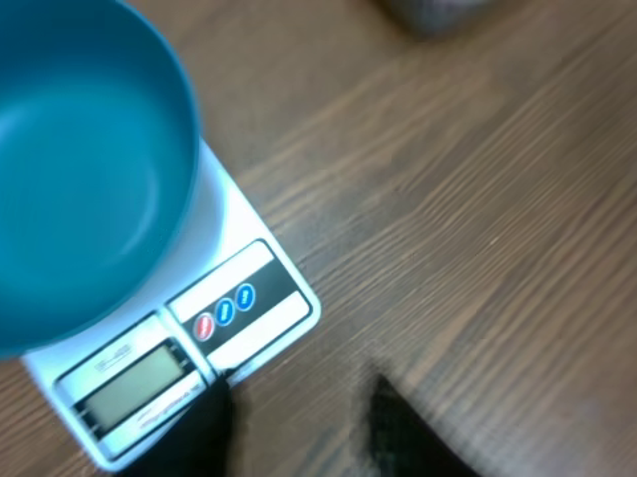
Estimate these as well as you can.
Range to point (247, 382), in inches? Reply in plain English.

In camera coordinates, point (247, 382) has a depth of 10.3 in.

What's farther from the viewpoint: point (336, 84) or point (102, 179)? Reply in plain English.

Of point (336, 84) and point (102, 179), the one sitting further away is point (336, 84).

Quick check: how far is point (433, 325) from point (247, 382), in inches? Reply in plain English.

The Euclidean distance from point (433, 325) to point (247, 382) measures 4.8 in.

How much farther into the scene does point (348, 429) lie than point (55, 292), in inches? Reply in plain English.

Seen from the camera, point (348, 429) lies further off than point (55, 292) by about 1.6 in.

